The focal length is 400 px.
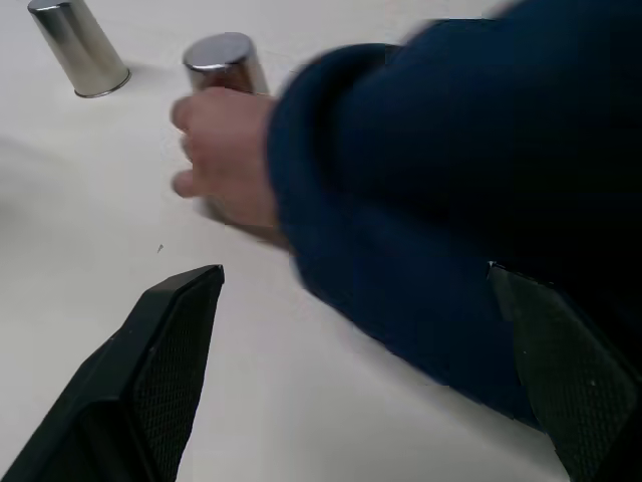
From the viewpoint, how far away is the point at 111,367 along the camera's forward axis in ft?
0.20

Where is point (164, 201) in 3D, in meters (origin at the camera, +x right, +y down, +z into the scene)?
(-0.105, -0.027, 0.274)

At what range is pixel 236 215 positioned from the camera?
0.24 metres

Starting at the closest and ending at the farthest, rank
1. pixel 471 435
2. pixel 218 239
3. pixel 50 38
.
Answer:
pixel 471 435, pixel 218 239, pixel 50 38

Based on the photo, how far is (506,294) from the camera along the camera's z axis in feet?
0.31

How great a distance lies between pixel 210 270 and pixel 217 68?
202 millimetres

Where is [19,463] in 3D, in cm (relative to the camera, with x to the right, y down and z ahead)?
(-4.0, 3.0, 5.4)

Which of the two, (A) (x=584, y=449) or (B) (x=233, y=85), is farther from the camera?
(B) (x=233, y=85)

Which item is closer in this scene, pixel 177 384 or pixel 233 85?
pixel 177 384

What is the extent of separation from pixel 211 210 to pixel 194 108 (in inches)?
2.61

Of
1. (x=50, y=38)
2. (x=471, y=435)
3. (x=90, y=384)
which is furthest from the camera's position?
(x=50, y=38)

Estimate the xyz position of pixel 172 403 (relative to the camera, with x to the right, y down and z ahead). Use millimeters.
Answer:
(-26, 29, 71)

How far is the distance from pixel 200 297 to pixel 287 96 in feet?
0.31

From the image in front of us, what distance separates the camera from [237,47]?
0.865 feet

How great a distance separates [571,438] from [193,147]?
21.1 cm

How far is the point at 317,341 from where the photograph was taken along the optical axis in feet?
0.62

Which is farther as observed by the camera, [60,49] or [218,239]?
[60,49]

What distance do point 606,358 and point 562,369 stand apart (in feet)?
0.04

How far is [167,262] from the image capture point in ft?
0.79

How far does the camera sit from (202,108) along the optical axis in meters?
0.23

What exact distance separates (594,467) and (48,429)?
85mm

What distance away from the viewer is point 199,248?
0.803 feet

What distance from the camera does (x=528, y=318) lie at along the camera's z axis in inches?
3.33
